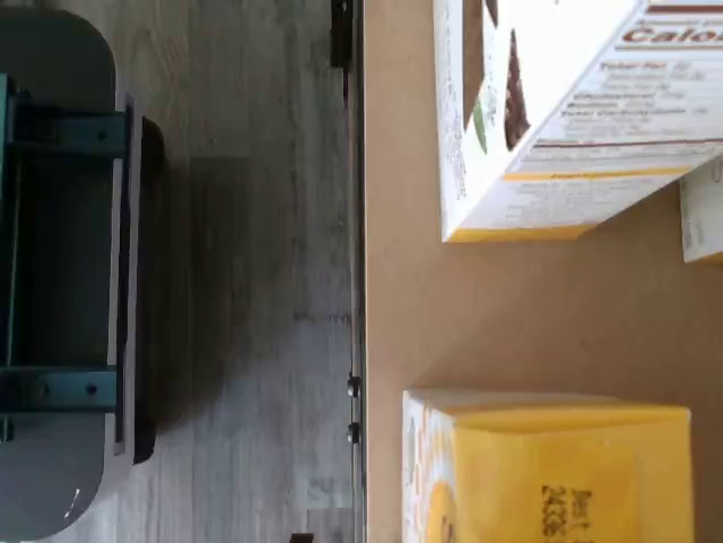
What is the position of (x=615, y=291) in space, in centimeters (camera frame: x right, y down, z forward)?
(9.2, 0.3, 25.7)

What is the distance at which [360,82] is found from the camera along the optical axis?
274mm

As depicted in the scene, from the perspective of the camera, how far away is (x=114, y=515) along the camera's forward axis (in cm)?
92.2

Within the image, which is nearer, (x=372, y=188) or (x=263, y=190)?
(x=372, y=188)

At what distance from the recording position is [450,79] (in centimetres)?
21.7

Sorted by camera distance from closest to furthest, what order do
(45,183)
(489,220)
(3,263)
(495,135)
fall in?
(495,135) → (489,220) → (3,263) → (45,183)

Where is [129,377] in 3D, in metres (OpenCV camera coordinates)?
(-0.241, 0.093, 0.681)

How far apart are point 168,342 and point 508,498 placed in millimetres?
891

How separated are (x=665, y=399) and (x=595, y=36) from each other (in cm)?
18.8

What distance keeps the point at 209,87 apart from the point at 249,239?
23.3cm

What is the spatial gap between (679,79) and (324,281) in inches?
34.27

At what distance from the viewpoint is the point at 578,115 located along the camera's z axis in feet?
0.41

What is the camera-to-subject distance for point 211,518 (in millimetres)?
926

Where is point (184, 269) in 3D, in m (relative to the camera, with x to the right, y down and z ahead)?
(-0.265, -0.020, 0.968)

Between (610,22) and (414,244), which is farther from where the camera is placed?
(414,244)

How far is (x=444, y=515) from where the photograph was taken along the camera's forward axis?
134 mm

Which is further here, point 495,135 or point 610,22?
point 495,135

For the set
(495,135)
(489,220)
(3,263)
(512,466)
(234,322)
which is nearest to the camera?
(512,466)

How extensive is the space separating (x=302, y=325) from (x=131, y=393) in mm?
313

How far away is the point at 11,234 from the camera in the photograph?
600 millimetres

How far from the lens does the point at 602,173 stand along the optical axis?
167 millimetres

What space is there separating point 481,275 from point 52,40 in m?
0.58

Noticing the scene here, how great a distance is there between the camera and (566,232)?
0.24 metres
